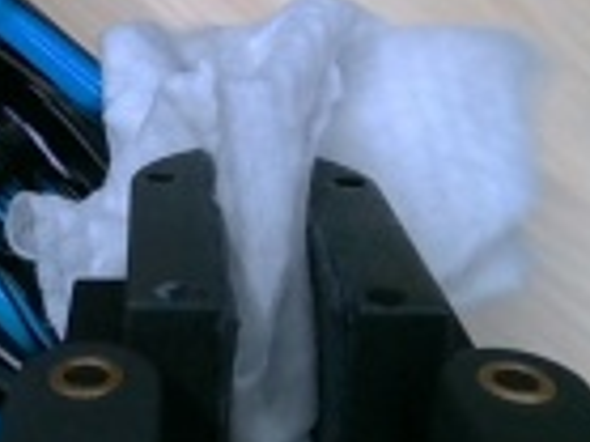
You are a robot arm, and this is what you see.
Q1. Guess how far the white tissue at (x=379, y=142) is from the lens. Reply in plain English.
A1. The image puts the white tissue at (x=379, y=142) at a depth of 10.4 centimetres.

Q2. Guess how far the spot at (x=430, y=354) is from the lens. Reply in plain English.
A2. The image puts the spot at (x=430, y=354) at a depth of 7.2 centimetres.

Q3. Guess how far the spot at (x=14, y=282) is from the lens. Reply in plain English.
A3. The image puts the spot at (x=14, y=282) at a depth of 10.7 centimetres.

